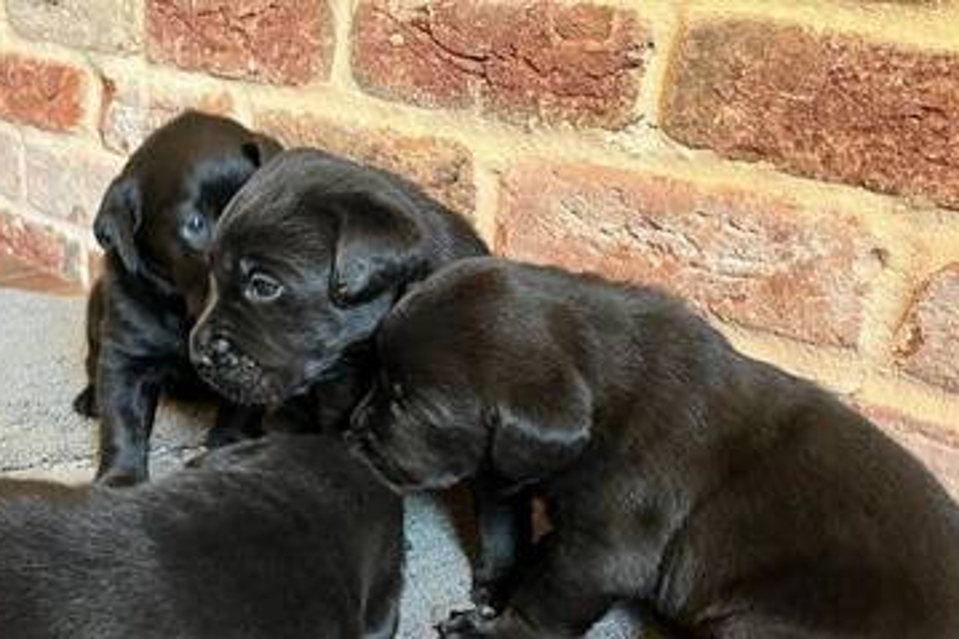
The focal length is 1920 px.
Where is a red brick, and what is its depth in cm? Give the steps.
Location: (695, 247)
Edge pixels: (503, 196), (866, 290)
Apparent span = √((866 - 503)² + (290 - 196)²) = 375 px
Real span ≈ 19.5 cm
Depth = focal length · real span / apparent span = 1920 · 19.5 / 375 = 99.8 cm
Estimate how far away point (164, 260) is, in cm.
109.0
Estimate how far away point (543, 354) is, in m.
0.91
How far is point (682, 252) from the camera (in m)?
1.01
